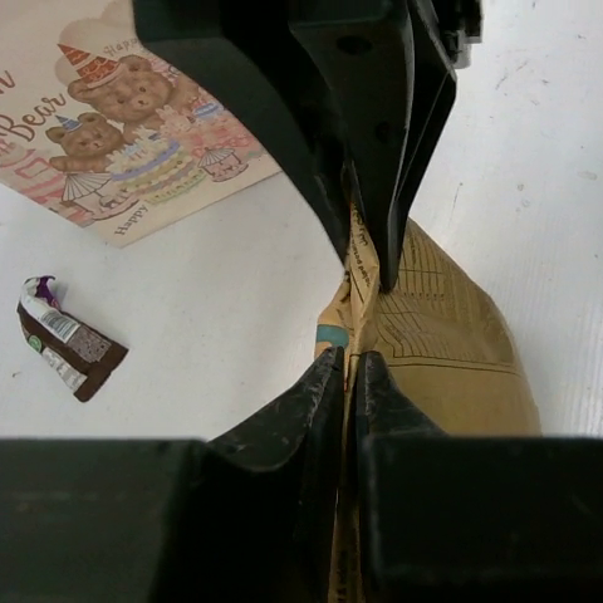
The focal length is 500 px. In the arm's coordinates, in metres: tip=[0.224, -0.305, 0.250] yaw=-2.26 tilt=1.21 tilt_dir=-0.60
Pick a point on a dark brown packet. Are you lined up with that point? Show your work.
Dark brown packet: pixel (87, 352)
Where the gripper would land if lowered straight down: (436, 425)
Offset right in the picture ~ -0.305 m
Offset up in the picture ~ 0.066 m
Picture right, in the arm's axes = (cos(yaw), sin(yaw)) = (cos(-2.26), sin(-2.26)) = (-0.636, -0.772)
Picture up, in the arm's axes = (-sin(yaw), cos(yaw)) = (0.772, -0.636)
Move = offset right * picture right + offset up * picture up = -0.305 * (-0.636, -0.772) + 0.066 * (0.772, -0.636) = (0.245, 0.193) m
New position = tip + move = (0.224, -0.305) + (0.245, 0.193) = (0.469, -0.112) m
Length of the move = sqrt(0.245**2 + 0.193**2) = 0.312 m
Lined up (within 0.02 m)? 0.312 >= 0.02, so no
